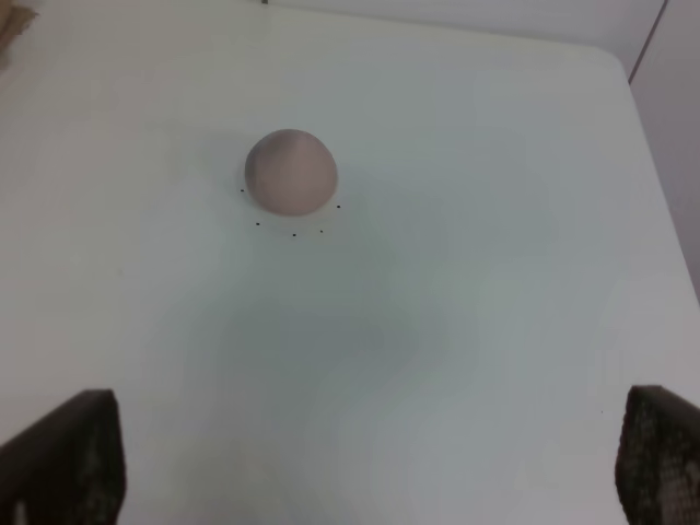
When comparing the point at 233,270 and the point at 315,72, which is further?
the point at 315,72

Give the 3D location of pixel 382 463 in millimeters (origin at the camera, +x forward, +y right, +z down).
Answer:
(340, 15, 102)

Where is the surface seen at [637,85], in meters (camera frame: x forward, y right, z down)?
(0.644, 0.272, -0.170)

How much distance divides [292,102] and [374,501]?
322mm

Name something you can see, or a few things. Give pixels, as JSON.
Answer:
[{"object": "peach", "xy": [290, 171]}]

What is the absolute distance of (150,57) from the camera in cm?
54.9

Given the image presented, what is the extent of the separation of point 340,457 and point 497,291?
15.1 centimetres

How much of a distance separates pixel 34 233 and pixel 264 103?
0.651 feet

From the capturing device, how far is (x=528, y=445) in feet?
1.17

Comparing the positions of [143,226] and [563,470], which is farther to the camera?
[143,226]

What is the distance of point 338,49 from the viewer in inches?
23.01

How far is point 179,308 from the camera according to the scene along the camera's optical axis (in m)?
0.39

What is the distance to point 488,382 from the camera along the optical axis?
37.8 cm

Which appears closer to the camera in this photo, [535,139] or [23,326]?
[23,326]

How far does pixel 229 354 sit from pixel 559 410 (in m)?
0.19

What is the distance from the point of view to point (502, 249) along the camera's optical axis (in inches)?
17.56

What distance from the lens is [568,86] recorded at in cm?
58.1

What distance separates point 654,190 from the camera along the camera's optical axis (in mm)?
502
